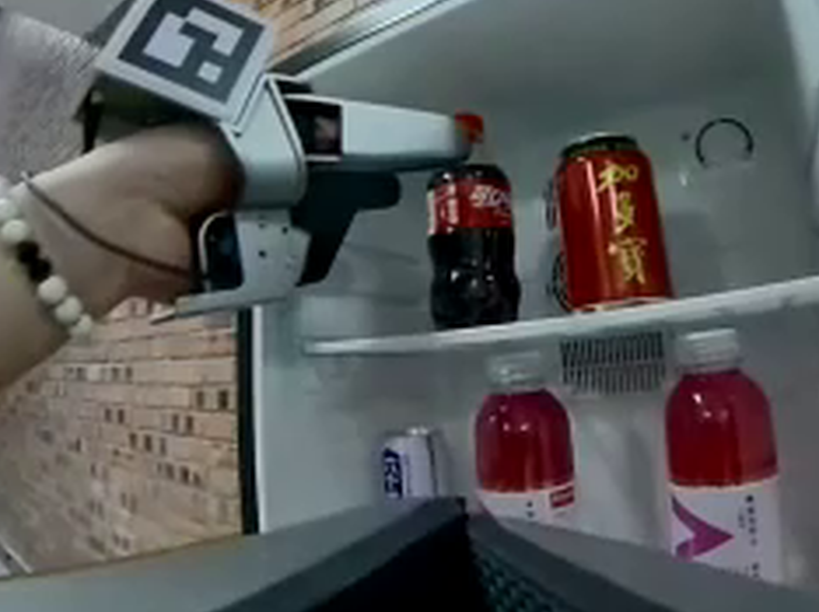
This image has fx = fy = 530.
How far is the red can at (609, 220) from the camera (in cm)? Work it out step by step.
Real span: about 5.9 cm
Edge pixels: (563, 229), (656, 213)
Span in the image = sqrt((656 - 563)^2 + (229 - 213)^2) = 94 px
Depth = focal length * real span / span in the image = 530 * 5.9 / 94 = 33.3 cm
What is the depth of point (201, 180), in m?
0.22
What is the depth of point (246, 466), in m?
0.34
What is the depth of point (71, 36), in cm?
204.6
